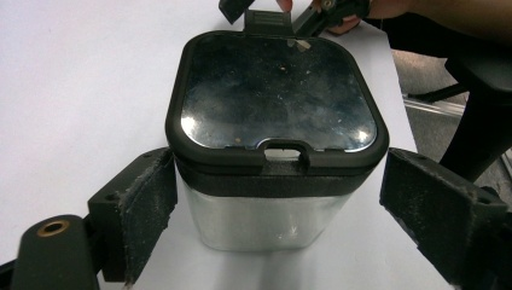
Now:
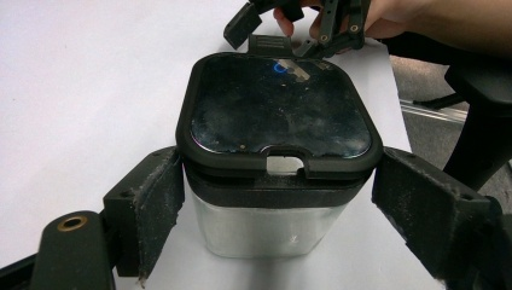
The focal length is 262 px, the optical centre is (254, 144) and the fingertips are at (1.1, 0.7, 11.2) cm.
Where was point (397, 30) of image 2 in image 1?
[399, 10]
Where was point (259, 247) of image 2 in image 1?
[256, 239]
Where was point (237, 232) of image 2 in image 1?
[233, 223]
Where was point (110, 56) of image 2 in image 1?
[98, 39]
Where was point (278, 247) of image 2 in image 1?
[277, 239]
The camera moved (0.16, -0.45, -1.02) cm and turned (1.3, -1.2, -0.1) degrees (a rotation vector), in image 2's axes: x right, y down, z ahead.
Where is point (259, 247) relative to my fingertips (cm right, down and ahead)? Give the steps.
Match in image 1: (256, 239)
Lens distortion: small
Without the rotation = (256, 239) rotated by (-1.3, 1.2, 0.1) degrees = (261, 246)
Shift in x = 261 - 259 = 2 px, too small to triangulate
Depth by eye ≈ 12.6 cm
Right of the camera = (x - centre x) × depth / focal length = (259 - 254) × 12.6 / 262 = 0.2 cm
Down from the camera = (y - centre y) × depth / focal length = (247 - 144) × 12.6 / 262 = 5.0 cm
Offset = (right, down, depth) - fingertips = (0.2, 5.0, 12.6) - (1.1, 0.7, 11.2) = (-0.9, 4.3, 1.4) cm
Between the fingers? no
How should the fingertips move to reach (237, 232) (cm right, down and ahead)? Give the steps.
Match in image 1: (233, 223)
Lens distortion: small
Without the rotation = (233, 223) rotated by (-1.3, 1.2, 0.1) degrees = (238, 229)
Shift in y = 229 - 232 = -3 px, too small to triangulate
Depth by eye ≈ 10.1 cm
Right of the camera = (x - centre x) × depth / focal length = (237 - 254) × 10.1 / 262 = -0.7 cm
Down from the camera = (y - centre y) × depth / focal length = (232 - 144) × 10.1 / 262 = 3.4 cm
Offset = (right, down, depth) - fingertips = (-0.7, 3.4, 10.1) - (1.1, 0.7, 11.2) = (-1.8, 2.7, -1.1) cm
Between the fingers? no
